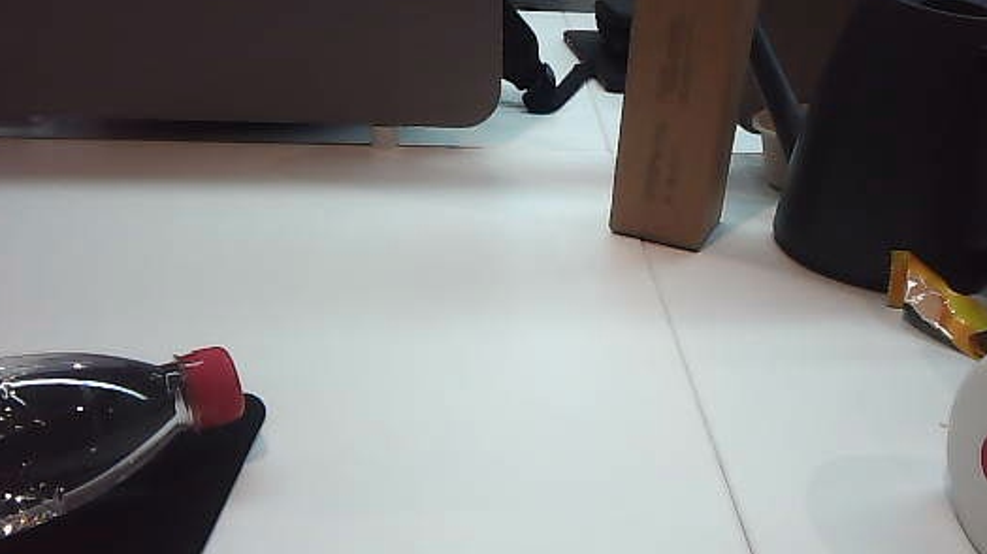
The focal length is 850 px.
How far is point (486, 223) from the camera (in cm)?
61.2
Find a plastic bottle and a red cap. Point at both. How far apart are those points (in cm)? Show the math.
Plastic bottle: at (61, 426), depth: about 31.3 cm
Red cap: at (211, 379), depth: about 34.5 cm
Offset across the image: about 4.4 cm
Depth offset = 34.5 - 31.3 = 3.2 cm
Distance = sqrt(offset across the image^2 + depth offset^2) = sqrt(4.4^2 + 3.2^2) = 5.4 cm
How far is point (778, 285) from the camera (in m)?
0.548
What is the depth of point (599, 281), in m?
0.538
